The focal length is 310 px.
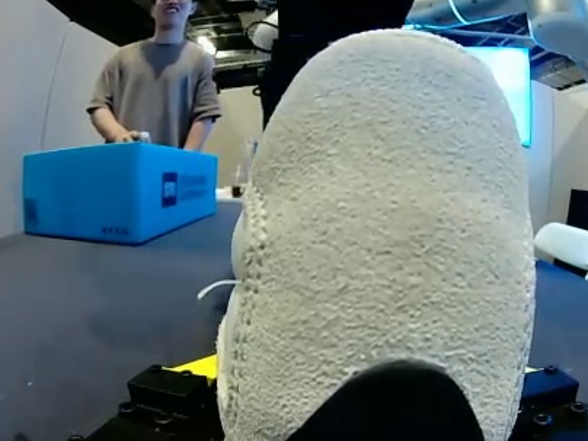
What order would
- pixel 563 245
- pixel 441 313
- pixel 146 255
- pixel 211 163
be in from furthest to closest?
pixel 563 245 > pixel 211 163 > pixel 146 255 > pixel 441 313

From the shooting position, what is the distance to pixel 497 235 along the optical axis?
0.05 metres

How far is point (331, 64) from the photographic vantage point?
63 mm

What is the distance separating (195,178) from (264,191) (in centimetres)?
57.9

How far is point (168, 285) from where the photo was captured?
26.6 centimetres

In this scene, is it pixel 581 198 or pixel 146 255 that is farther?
pixel 581 198

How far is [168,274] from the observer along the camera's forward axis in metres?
0.30

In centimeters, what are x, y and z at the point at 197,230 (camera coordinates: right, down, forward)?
(-17.3, 1.6, 52.8)

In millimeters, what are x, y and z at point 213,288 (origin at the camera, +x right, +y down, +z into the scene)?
(-74, 60, 266)

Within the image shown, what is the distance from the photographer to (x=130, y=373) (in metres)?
0.14

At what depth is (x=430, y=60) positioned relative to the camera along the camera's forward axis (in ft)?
0.19

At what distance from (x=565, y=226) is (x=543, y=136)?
1.43 m

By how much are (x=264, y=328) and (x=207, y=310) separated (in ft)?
0.61

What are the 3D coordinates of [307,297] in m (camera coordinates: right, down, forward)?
(0.002, 0.014, 0.054)

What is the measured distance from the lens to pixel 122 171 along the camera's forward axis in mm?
380

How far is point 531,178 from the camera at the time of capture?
6.140ft

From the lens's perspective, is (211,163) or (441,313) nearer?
(441,313)

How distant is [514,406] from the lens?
4.3 cm

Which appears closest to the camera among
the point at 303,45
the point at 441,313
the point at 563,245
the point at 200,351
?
the point at 441,313

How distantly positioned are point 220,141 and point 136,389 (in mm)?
2680

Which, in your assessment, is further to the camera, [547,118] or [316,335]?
[547,118]

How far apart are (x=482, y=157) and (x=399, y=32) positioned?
0.04 meters

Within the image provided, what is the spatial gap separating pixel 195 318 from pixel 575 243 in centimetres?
131.0
